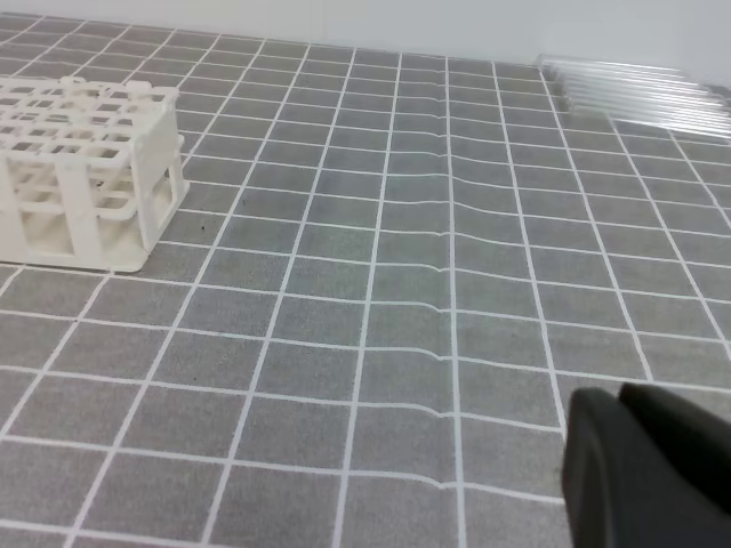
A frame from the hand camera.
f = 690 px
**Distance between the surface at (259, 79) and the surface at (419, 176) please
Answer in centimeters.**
21.8

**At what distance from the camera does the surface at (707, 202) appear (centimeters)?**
49.3

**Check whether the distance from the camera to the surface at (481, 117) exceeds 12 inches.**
yes

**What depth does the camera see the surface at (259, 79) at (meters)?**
0.632

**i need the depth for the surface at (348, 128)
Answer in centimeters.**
55.8

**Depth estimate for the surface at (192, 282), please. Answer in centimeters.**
38.0

